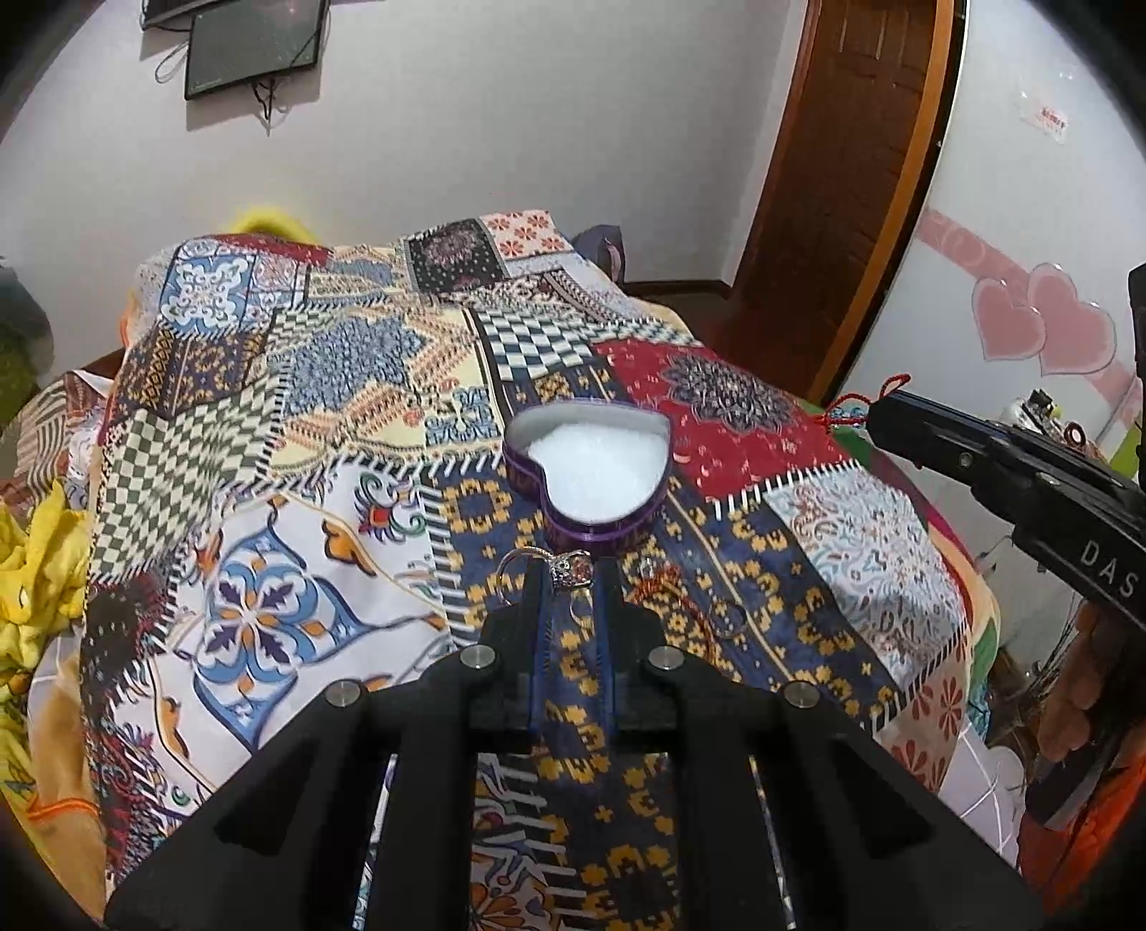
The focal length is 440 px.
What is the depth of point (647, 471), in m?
0.240
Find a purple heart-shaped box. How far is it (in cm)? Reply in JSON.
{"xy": [610, 538], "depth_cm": 21.2}
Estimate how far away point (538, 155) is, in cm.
123.3
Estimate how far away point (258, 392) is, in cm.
29.3
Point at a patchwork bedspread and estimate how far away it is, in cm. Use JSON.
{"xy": [308, 512], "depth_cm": 20.8}
